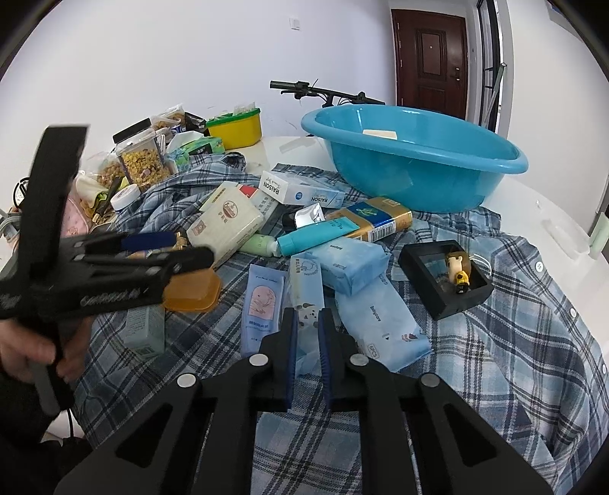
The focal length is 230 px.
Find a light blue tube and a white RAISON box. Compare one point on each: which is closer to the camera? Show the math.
Light blue tube: pixel (314, 234), depth ≈ 20.1 cm
White RAISON box: pixel (290, 189), depth ≈ 22.7 cm
Comparison: 20.1 < 22.7
Closer to the camera: light blue tube
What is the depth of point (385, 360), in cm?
12.2
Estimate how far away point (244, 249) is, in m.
0.230
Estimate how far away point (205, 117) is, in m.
0.754
